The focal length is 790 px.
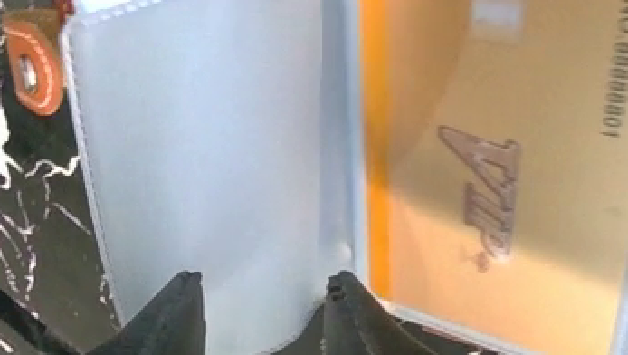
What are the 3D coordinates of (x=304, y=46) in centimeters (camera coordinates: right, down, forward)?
(-0.2, -2.5, 15.3)

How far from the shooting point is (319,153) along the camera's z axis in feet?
0.555

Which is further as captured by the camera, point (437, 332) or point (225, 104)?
point (437, 332)

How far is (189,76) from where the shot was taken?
0.134 m

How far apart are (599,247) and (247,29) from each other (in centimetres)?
7.7

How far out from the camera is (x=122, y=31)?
12.2cm

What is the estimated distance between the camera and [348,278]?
141mm

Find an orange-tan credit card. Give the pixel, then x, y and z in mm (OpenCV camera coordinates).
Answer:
[516, 160], at (37, -3, 148)

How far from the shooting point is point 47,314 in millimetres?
302

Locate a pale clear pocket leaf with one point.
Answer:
(199,142)

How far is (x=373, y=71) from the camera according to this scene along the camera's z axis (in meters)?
0.154

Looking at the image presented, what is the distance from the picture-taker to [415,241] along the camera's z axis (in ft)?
0.560

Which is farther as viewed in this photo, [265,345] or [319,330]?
[319,330]

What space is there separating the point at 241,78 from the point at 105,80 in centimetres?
2.8

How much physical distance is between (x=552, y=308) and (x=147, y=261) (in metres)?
0.082

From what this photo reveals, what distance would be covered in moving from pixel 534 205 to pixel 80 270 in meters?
0.174

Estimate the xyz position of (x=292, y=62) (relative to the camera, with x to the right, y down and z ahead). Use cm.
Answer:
(-0.4, -2.2, 15.2)

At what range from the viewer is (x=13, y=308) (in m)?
0.325

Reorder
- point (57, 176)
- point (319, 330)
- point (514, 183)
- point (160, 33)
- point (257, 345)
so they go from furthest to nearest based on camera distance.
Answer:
point (57, 176), point (319, 330), point (257, 345), point (514, 183), point (160, 33)
